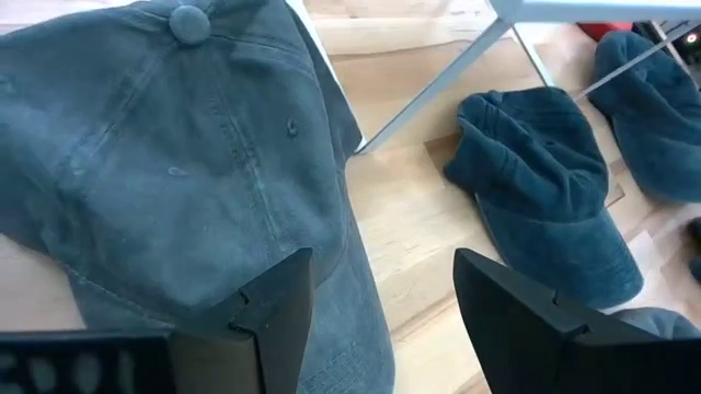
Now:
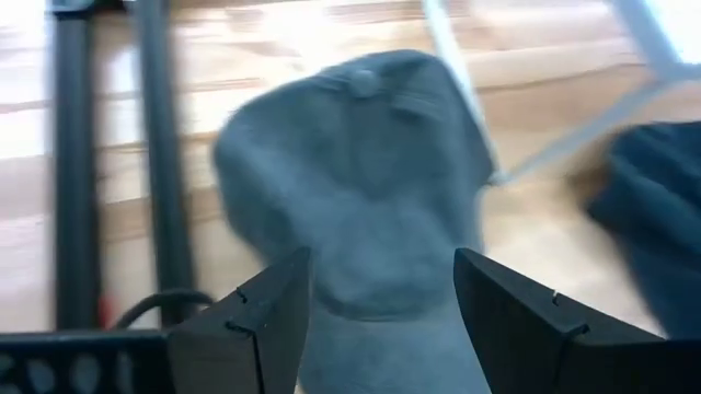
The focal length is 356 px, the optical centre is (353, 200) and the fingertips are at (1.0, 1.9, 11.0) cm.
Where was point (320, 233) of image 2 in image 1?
[144, 221]
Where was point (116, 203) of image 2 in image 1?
out of view
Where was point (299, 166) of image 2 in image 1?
[99, 133]
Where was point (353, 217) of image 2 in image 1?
[190, 197]
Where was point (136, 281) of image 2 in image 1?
out of view
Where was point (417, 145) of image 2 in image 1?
[269, 104]
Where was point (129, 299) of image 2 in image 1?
out of view
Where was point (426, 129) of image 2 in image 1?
[278, 81]
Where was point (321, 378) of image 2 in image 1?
out of view
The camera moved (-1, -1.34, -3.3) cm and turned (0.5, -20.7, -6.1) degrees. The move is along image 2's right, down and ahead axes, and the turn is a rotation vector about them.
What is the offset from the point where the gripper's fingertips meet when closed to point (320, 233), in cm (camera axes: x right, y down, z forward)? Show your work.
Match in image 1: (144, 221)
Lens distortion: small
With the camera's turn undone = (144, 221) rotated by (-0.5, 20.7, 6.1) degrees = (291, 208)
Parallax in x = 291 - 320 = -29 px
Pixels from centre = 291 - 353 = -62 px
Depth = (focal length · move right - pixels from centre · move ahead) / parallax = (356 · (-1) - (-62) · (-3.3)) / (-29) = (-356 - 204.6) / (-29) = -560.6 / (-29) = 19.3 cm
Right of the camera = (x - centre x) · depth / focal length = (320 - 353) · 19.3 / 356 = -1.8 cm
Down from the camera = (y - centre y) · depth / focal length = (233 - 200) · 19.3 / 356 = 1.8 cm
From the fingertips = (right, down, depth) - fingertips = (-1.8, 1.8, 19.3) - (1.0, 1.9, 11.0) = (-2.8, -0.1, 8.3) cm
Is that point where the fingertips would close? no
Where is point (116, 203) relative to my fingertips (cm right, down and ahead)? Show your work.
Match in image 1: out of view, so can't triangulate
Depth ≈ 24.4 cm
Right of the camera ≈ -16.4 cm
Down from the camera ≈ 0.2 cm
From the fingertips = (right, down, depth) - fingertips = (-16.4, 0.2, 24.4) - (1.0, 1.9, 11.0) = (-17.4, -1.7, 13.4) cm
Is that point where the fingertips would close? no
